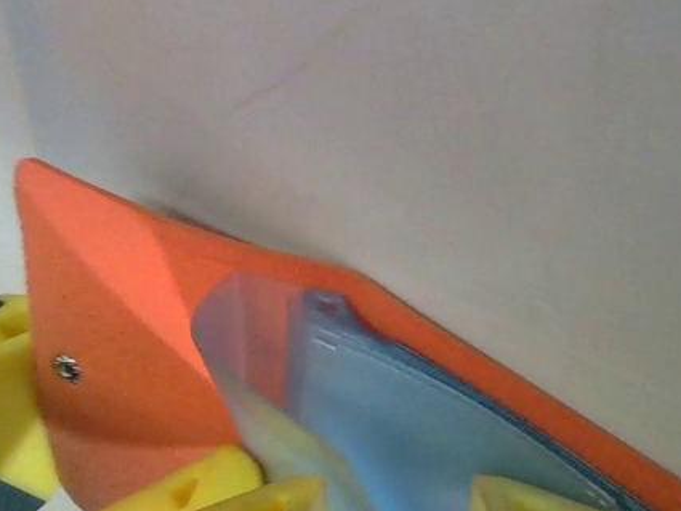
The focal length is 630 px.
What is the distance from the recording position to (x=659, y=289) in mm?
68

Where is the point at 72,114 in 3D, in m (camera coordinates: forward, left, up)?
(0.176, 0.071, 0.038)

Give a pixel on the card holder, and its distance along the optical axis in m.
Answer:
(108,297), 0.133 m

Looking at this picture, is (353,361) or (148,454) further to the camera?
(148,454)

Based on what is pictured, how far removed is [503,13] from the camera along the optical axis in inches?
2.90

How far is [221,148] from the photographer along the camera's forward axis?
12.6 centimetres

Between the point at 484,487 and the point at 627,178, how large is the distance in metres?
0.045

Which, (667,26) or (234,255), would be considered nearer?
(667,26)

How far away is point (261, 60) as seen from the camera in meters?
0.110

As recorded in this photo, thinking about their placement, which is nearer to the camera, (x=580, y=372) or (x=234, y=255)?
(x=580, y=372)

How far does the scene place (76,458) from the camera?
0.167 metres

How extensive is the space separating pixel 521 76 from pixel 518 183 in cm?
1.3

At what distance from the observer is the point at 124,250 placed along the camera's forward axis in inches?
4.96

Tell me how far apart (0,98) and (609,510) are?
218mm

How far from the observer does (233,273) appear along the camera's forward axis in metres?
0.114

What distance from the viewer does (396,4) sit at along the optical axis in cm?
8.5

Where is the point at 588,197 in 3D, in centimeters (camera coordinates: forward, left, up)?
(7.1, -2.9, 0.7)
